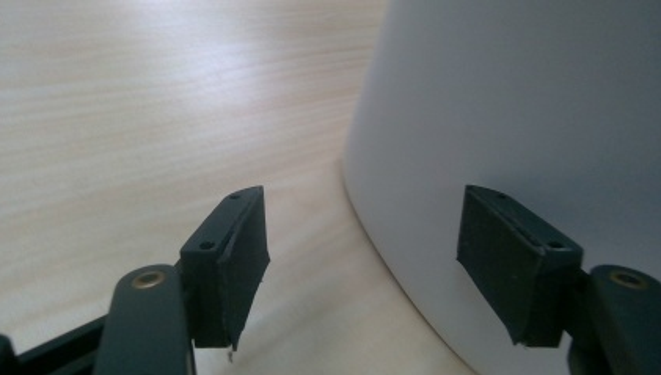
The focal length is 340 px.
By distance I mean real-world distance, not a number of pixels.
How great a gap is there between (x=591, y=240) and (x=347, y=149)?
5.02 inches

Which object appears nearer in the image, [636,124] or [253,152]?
[636,124]

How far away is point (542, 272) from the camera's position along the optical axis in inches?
2.66

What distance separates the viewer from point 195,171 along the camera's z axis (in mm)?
185

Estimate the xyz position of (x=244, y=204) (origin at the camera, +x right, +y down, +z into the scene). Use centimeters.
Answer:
(-2.3, 0.5, 8.9)

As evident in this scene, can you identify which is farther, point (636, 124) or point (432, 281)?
point (432, 281)

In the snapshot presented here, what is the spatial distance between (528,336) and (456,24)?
78mm

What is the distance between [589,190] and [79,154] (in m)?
0.213

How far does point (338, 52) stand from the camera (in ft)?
0.977

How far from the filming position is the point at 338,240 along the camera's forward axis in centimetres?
17.9

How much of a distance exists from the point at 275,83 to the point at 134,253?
0.498 ft

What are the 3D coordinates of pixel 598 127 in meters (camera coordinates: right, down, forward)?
(0.058, -0.013, 0.073)

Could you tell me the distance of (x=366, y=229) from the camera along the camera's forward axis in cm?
18.2

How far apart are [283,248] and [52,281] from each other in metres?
0.095

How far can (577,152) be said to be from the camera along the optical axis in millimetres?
78

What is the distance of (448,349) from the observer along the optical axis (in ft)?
0.513

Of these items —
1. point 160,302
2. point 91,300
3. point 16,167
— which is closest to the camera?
point 160,302

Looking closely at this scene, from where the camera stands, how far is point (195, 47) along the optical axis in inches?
9.97

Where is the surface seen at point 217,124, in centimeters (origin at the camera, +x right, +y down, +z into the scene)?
(-7.0, -3.9, 21.0)

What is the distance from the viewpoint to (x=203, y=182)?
18.1 cm

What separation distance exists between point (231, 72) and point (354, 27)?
0.489ft

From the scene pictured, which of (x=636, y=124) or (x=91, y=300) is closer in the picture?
(x=636, y=124)

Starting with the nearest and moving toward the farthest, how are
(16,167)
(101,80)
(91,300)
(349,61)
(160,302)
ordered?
1. (160,302)
2. (91,300)
3. (16,167)
4. (101,80)
5. (349,61)
